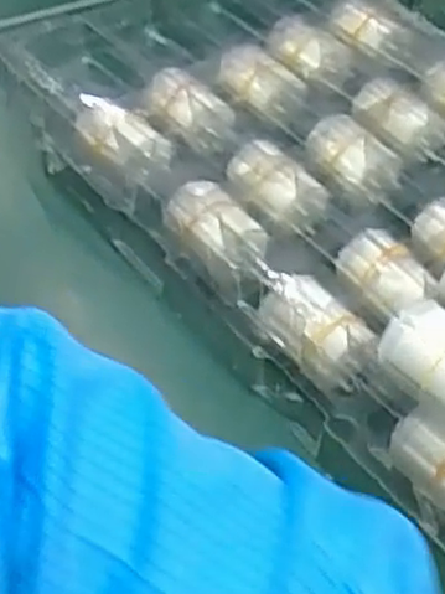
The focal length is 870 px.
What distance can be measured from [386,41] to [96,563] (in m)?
0.464

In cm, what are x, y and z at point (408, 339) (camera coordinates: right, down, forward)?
(8.4, 1.9, 38.1)

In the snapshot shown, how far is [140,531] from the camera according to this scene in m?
0.268

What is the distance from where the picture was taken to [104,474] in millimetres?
278

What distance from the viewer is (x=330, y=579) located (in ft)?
0.839

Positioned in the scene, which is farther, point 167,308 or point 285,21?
point 285,21

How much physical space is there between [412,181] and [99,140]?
189 millimetres

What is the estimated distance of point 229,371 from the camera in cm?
47.1

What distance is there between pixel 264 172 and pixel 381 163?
7.0 centimetres

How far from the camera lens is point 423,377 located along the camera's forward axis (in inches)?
14.84

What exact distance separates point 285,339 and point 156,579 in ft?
0.661

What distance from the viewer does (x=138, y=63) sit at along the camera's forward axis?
1.906 feet

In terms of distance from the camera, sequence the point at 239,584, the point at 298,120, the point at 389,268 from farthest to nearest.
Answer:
1. the point at 298,120
2. the point at 389,268
3. the point at 239,584

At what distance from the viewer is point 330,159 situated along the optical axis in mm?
521

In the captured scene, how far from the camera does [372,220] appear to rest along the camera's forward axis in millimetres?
488

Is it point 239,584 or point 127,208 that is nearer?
point 239,584

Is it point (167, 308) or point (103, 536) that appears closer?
point (103, 536)

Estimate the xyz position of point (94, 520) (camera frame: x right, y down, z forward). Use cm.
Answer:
(-3.9, 6.9, 27.1)

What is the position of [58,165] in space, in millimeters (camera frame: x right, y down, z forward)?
(-102, -83, 566)

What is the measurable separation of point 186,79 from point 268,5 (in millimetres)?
110

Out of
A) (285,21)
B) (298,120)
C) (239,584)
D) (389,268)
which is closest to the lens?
(239,584)

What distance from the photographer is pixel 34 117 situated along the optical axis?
0.554 m

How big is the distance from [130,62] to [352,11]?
6.87 inches
